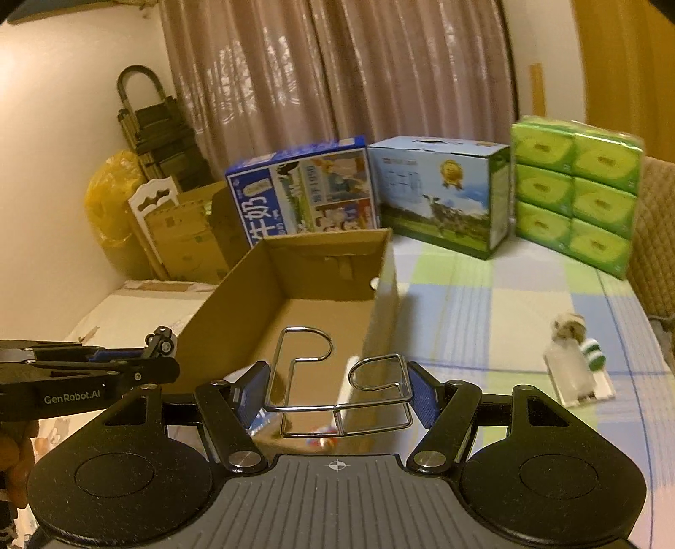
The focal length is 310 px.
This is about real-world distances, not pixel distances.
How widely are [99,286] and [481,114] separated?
6.929 ft

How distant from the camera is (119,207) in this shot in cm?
121.7

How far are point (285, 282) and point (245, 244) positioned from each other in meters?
0.922

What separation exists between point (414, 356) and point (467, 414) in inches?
13.73

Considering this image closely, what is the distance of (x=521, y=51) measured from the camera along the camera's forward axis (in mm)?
771

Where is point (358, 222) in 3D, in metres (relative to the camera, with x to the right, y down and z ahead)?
(0.045, -0.139, 0.620)

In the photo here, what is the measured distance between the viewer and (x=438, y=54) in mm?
1058

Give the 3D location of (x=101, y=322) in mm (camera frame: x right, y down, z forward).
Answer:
(-1118, 145, 1206)

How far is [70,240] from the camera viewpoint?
3.818ft

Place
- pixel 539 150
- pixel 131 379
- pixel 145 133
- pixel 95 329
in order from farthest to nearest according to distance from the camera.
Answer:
1. pixel 145 133
2. pixel 95 329
3. pixel 539 150
4. pixel 131 379

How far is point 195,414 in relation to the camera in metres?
0.081

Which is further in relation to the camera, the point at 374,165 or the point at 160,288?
the point at 160,288

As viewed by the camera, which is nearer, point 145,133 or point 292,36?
point 292,36

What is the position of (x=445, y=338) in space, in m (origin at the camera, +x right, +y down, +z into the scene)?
(0.155, 0.065, 0.425)

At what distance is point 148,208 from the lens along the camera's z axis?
1302mm

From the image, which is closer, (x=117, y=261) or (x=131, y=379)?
(x=131, y=379)

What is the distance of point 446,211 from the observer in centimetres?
55.8

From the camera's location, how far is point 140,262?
4.704 ft

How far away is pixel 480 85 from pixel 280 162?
1180 millimetres

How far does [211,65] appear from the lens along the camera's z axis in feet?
4.562

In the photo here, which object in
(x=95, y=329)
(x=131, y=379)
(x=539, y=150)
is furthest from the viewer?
(x=95, y=329)

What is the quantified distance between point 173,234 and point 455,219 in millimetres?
1161

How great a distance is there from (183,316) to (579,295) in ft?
3.966
